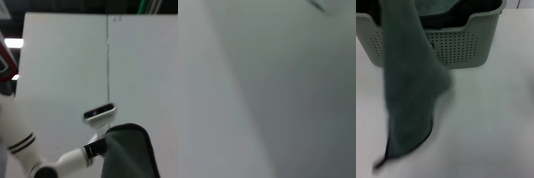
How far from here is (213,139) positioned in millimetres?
890

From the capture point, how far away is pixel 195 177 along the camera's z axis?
881 millimetres

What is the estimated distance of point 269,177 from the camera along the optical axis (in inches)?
35.64

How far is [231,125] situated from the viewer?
0.90m
